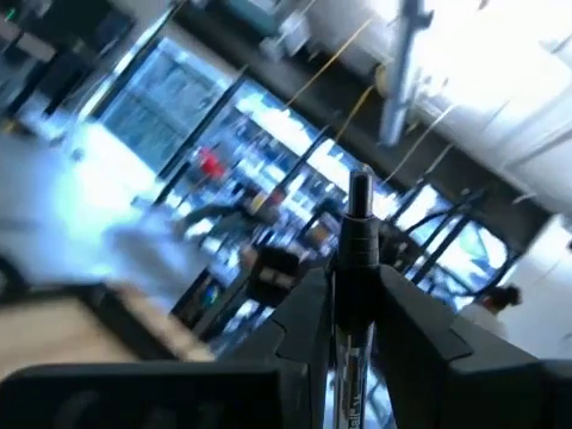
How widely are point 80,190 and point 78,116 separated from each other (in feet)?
4.639

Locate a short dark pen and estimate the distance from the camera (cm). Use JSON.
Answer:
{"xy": [354, 257], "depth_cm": 9.4}

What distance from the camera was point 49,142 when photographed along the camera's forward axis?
12.288ft

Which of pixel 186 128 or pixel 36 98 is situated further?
pixel 186 128

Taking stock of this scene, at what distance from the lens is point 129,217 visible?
3684mm

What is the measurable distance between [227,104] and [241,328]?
2.685 metres

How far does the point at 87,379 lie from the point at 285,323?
40mm

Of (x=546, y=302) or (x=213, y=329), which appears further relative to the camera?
(x=546, y=302)

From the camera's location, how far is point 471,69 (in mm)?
3075

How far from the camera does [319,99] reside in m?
4.371

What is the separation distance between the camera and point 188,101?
14.736 ft

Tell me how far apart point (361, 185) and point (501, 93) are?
3.637m

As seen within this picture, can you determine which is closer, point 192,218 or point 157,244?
point 157,244

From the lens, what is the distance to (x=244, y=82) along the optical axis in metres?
4.455

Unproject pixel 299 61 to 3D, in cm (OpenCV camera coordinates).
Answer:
(16.4, -174.4, 441.3)

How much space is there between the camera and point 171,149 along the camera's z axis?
4.449 meters

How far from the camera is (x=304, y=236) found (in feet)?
11.262

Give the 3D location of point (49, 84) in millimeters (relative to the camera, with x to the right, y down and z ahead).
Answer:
(-2122, -1175, 3626)
